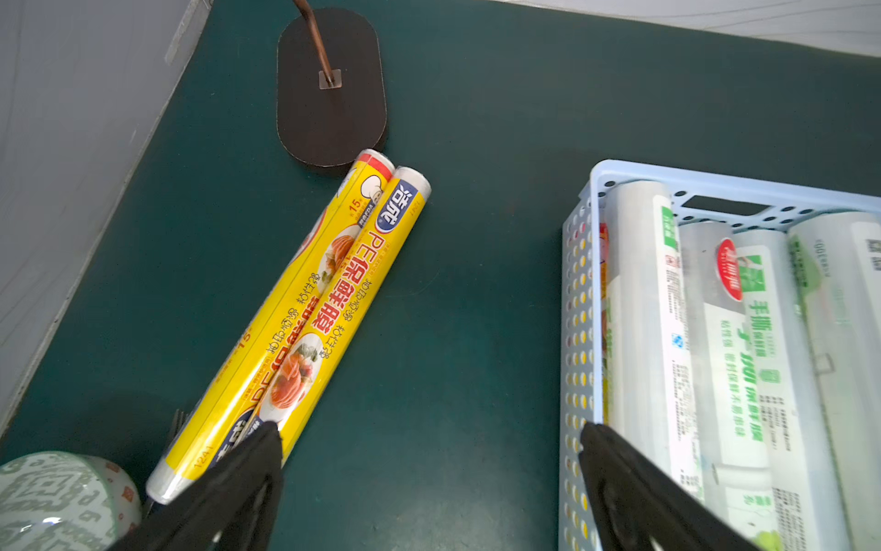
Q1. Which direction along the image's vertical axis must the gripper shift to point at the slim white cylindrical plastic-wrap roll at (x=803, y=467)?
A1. It has to go down to point at the slim white cylindrical plastic-wrap roll at (x=803, y=467).

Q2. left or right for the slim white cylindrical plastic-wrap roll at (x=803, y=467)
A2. Right, judging by the image.

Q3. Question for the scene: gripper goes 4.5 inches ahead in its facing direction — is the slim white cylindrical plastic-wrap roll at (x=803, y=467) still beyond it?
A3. No.

